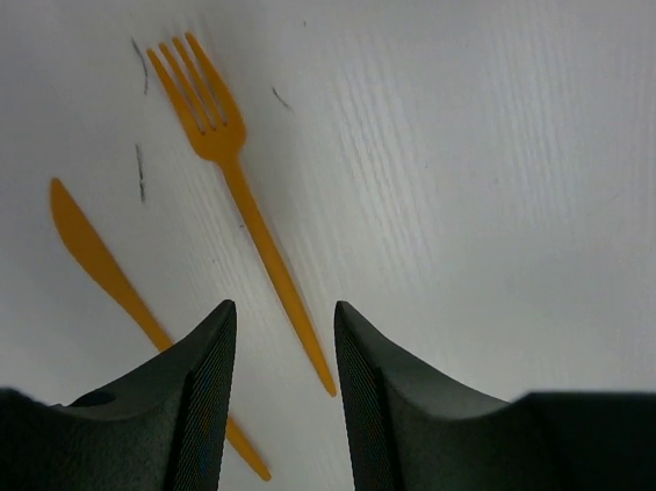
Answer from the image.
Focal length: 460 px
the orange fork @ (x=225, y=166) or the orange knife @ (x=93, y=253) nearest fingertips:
orange fork
